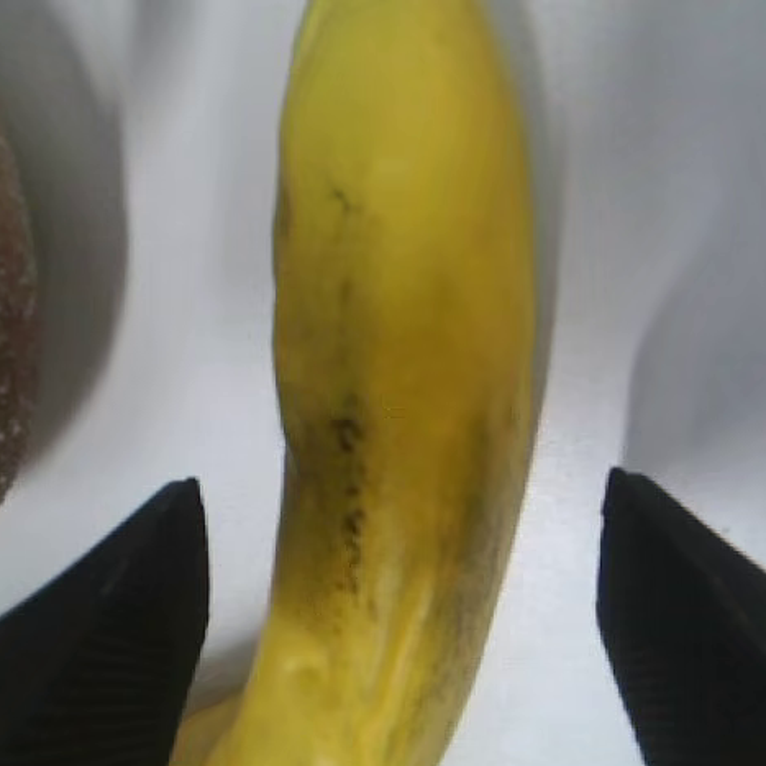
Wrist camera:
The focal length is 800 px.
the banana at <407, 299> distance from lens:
0.10 meters
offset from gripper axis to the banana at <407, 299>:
0.00 meters to the right and 0.04 meters up
